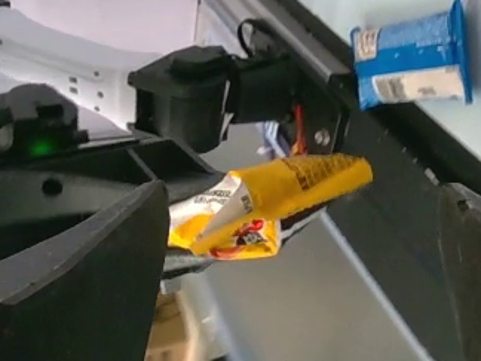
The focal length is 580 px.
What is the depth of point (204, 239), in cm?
19.5
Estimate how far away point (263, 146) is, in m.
0.655
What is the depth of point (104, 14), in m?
0.769
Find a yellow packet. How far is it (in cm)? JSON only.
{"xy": [232, 220], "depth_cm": 19.1}
